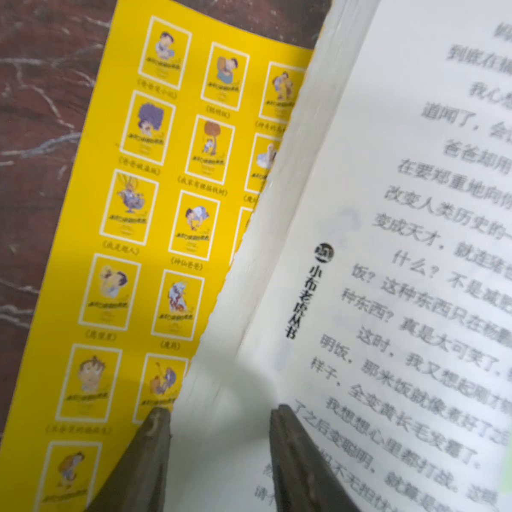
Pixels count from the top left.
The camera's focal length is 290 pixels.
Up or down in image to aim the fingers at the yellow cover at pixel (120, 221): Up
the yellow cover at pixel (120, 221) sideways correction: 3 centimeters to the left
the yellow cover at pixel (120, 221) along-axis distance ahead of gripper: 3 centimeters
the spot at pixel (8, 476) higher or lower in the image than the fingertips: Lower
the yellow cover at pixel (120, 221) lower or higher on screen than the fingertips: Higher
